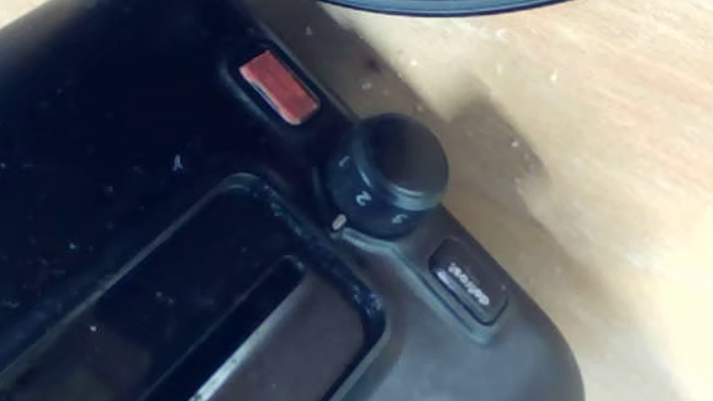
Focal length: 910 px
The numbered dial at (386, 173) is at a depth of 276 mm.
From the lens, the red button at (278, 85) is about 293 mm away.
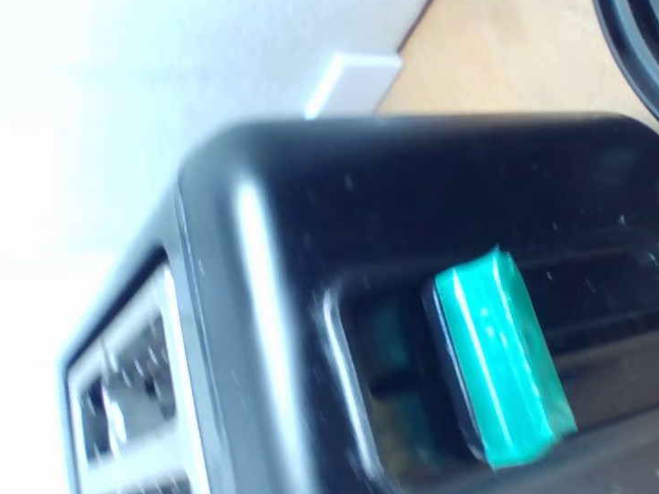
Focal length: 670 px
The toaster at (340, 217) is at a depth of 210 mm.
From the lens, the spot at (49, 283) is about 541 mm away.
